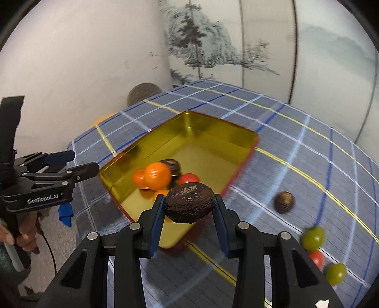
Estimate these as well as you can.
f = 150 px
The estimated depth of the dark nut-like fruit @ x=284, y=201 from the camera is 170 mm.
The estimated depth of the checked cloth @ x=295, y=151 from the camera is 261 mm.
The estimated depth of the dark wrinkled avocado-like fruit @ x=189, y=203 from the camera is 101 mm.
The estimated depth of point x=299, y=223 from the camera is 157 mm.
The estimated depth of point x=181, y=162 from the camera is 274 mm.
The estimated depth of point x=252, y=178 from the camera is 230 mm.
